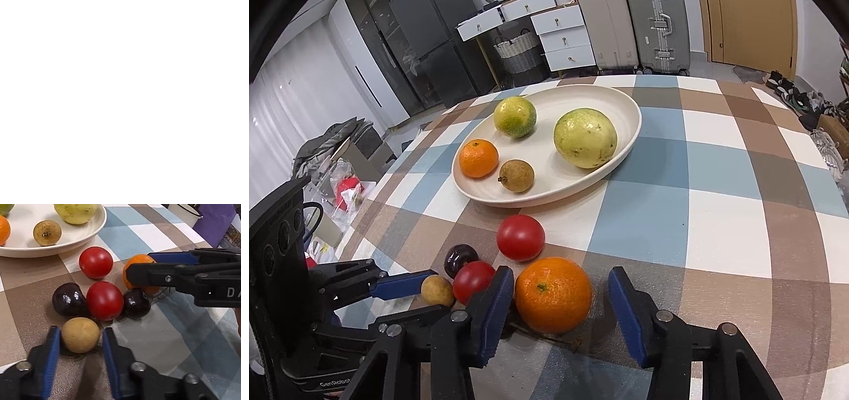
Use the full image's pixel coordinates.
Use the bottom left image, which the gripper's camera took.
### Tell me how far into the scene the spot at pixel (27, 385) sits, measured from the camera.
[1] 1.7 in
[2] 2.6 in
[2] 2.6 in

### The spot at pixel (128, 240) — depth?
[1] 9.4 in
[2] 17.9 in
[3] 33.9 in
[1] 9.4 in

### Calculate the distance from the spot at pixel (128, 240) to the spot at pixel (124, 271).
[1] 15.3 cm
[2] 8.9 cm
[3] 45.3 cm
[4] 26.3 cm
[2] 8.9 cm

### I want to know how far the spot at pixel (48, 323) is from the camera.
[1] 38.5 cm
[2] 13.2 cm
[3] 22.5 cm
[2] 13.2 cm

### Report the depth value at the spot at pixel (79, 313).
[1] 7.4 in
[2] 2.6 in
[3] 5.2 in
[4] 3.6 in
[3] 5.2 in

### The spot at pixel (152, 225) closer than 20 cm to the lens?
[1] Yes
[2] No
[2] No

